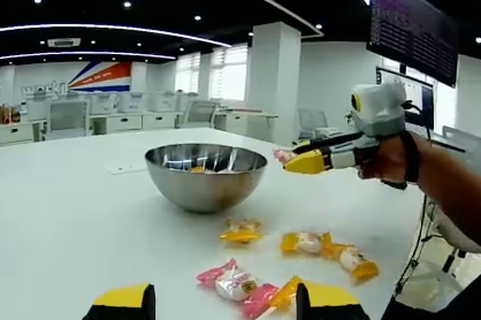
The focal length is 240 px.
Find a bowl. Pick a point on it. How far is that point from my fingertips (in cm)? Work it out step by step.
Where the fingertips would meet: at (221, 263), depth: about 12.4 cm
Bowl: at (201, 177), depth: about 30.6 cm
Forward = object depth - fingertip depth = 30.6 - 12.4 = 18.2 cm
Right of the fingertips: about -2.8 cm
Down from the fingertips: about -4.1 cm
Straight-line distance = sqrt(forward^2 + right^2 + down^2) = sqrt(18.2^2 + (-2.8)^2 + (-4.1)^2) = 18.9 cm
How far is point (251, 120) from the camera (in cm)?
387.5
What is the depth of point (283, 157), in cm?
33.7
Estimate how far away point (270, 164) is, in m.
0.731
